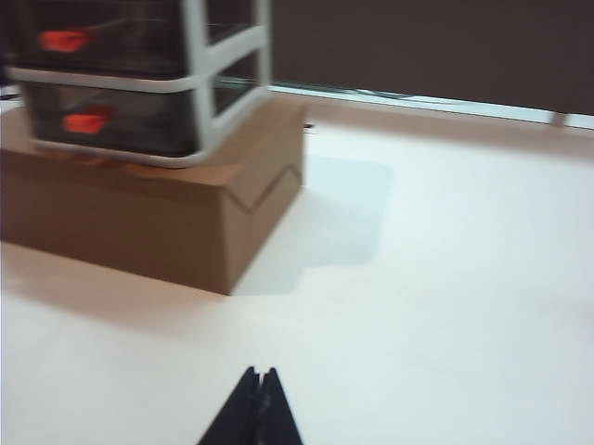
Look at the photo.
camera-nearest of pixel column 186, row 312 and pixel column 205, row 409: pixel column 205, row 409
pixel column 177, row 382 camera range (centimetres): 24.7
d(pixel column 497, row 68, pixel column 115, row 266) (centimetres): 53.9
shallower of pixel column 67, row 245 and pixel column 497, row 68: pixel column 67, row 245
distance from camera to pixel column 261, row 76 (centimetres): 37.0
